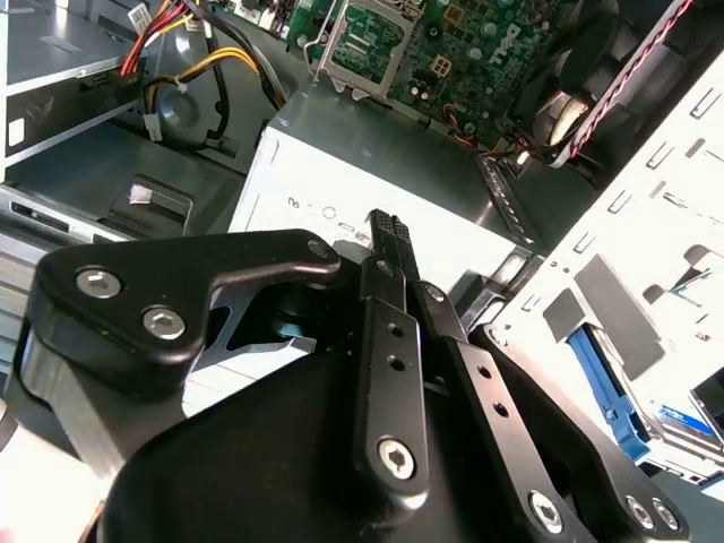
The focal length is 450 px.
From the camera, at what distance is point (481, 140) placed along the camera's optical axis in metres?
0.326

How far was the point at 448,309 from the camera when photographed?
124 mm

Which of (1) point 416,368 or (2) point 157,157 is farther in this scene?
(2) point 157,157

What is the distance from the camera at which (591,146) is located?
0.190 m

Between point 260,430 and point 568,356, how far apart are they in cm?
46.0

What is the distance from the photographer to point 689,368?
1.519ft

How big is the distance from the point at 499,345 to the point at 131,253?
0.089 metres

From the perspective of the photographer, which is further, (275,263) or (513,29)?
(513,29)

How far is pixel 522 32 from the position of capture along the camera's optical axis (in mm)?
289

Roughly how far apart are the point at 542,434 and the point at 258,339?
0.069 metres

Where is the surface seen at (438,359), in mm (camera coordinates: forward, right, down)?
(104, 18, 21)

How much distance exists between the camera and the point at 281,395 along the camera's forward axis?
76 mm

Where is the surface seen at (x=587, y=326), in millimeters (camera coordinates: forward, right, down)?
(385, 196, 50)

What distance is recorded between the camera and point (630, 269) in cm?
39.4

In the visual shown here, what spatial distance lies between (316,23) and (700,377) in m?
0.509

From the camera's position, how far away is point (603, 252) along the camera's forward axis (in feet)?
1.269

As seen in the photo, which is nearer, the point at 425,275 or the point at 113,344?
the point at 113,344

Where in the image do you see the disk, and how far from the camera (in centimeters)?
(656, 413), 31.8 centimeters
